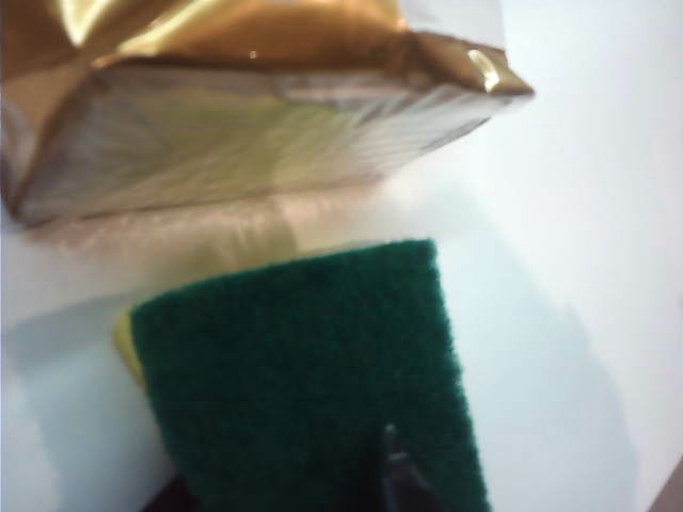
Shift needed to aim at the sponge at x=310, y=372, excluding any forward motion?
2mm to the right; 18mm up

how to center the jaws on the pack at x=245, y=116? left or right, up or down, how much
7mm to the left; 61mm up

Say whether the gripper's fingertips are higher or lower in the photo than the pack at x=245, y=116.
lower

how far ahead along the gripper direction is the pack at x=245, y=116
13mm

